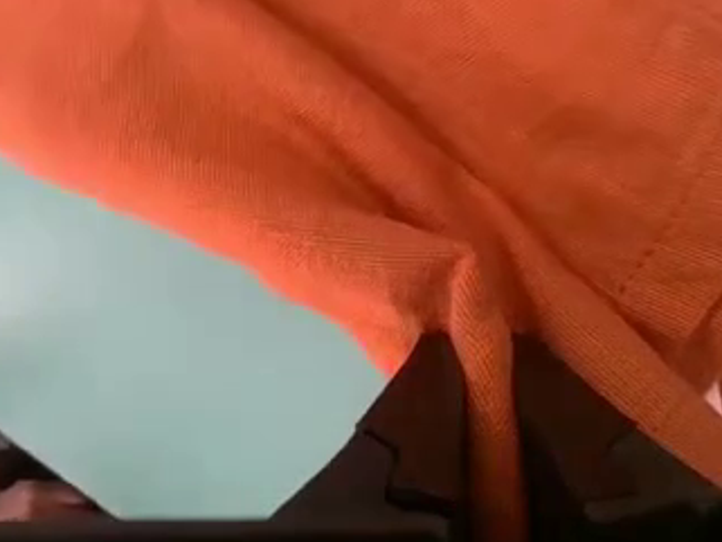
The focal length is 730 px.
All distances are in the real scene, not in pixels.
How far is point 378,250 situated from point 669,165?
0.050 m

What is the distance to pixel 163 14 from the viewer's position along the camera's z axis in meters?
0.138

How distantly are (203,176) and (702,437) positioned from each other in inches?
3.58

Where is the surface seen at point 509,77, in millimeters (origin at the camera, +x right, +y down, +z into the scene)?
(26, -34, 127)

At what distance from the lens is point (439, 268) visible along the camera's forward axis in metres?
0.108

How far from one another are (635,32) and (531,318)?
5.1cm

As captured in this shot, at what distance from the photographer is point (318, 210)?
0.120 meters

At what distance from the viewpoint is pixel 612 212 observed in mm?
120

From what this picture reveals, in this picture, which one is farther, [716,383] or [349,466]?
[716,383]

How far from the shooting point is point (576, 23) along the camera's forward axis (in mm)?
121

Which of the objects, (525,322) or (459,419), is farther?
(525,322)

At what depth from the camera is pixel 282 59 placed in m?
0.129

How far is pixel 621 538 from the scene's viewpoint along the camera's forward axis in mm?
53

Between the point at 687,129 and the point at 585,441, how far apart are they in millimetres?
67

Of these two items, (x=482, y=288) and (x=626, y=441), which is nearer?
(x=626, y=441)

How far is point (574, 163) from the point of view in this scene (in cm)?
12.3

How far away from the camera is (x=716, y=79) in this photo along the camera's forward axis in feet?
0.367

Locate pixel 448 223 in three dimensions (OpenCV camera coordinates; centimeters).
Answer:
(1.4, -0.8, 11.5)

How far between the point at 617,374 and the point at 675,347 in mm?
20

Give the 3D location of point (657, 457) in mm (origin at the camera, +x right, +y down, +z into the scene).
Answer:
(28, 18, 68)
